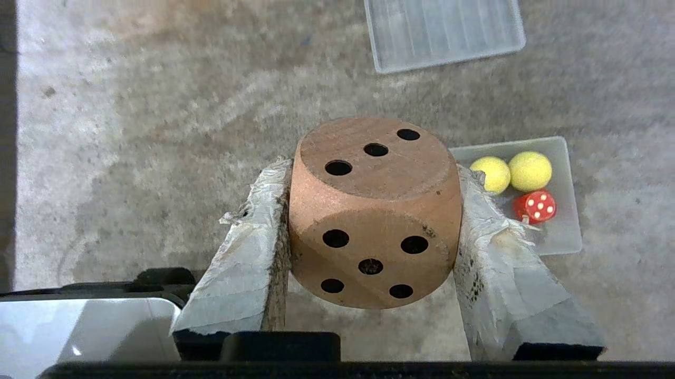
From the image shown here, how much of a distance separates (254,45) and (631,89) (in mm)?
691

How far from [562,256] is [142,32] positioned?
89.8 centimetres

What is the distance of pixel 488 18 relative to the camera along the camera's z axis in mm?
617

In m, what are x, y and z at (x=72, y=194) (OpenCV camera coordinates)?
(-0.521, 0.002, 0.664)

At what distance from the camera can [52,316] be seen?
0.380 m

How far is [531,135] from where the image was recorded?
1.961ft

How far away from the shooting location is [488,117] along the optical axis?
1.989 feet

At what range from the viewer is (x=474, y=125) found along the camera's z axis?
0.607m

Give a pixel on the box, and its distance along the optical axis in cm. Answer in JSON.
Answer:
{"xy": [567, 231], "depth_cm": 55.9}

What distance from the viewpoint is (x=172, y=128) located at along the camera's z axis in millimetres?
657

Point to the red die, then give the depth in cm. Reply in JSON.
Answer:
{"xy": [535, 206], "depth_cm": 53.5}

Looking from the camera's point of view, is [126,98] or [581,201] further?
[126,98]

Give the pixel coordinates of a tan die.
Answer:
(374, 210)

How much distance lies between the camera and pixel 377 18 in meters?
0.639

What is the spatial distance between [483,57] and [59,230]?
2.853 ft

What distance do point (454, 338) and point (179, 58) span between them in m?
0.732

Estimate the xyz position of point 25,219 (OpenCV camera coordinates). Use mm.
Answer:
(-616, 50, 668)

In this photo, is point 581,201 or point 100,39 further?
point 100,39

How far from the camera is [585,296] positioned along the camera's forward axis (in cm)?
57.5
